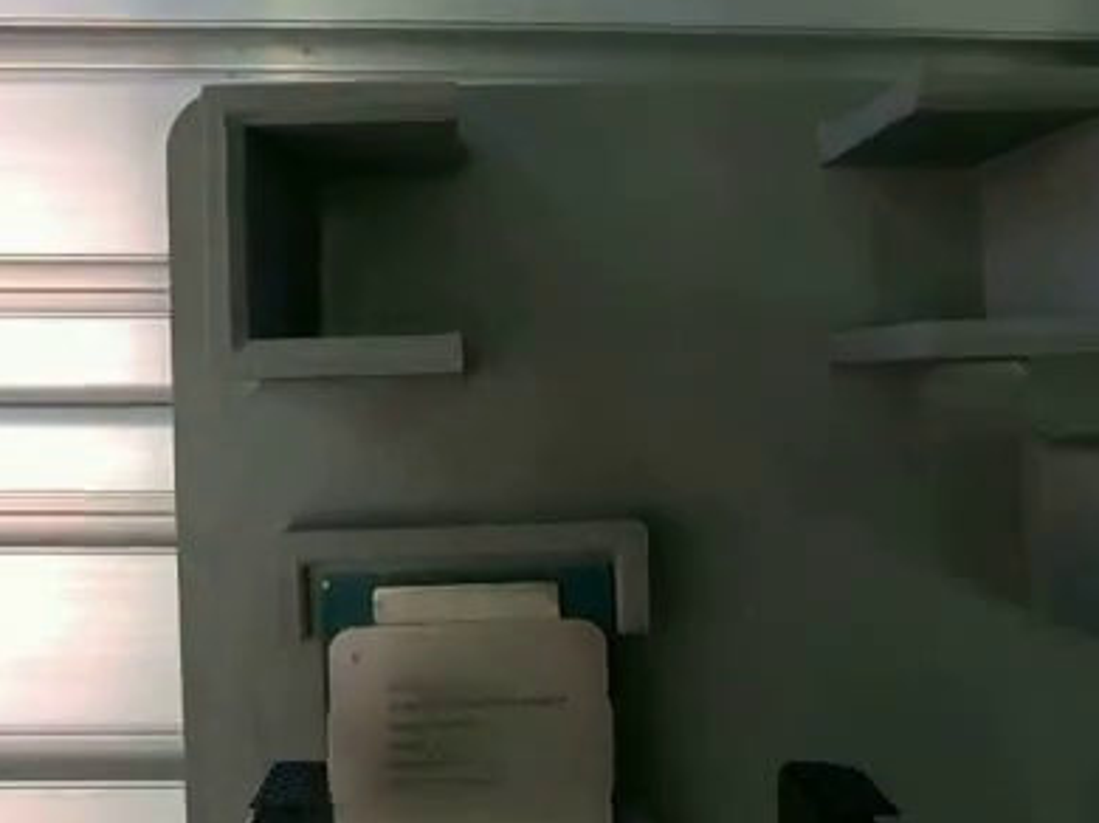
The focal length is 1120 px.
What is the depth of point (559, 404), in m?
0.183
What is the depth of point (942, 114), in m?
0.150
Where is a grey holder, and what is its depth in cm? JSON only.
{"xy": [1007, 218], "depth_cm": 17.6}
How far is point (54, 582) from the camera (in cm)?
18.8
